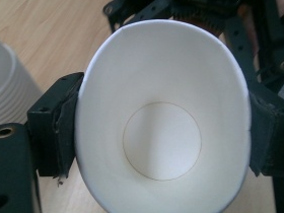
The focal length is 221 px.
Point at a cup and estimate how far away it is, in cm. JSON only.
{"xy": [163, 122], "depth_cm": 11.2}
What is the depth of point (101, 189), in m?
0.079
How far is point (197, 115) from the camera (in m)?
0.104
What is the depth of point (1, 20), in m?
0.356
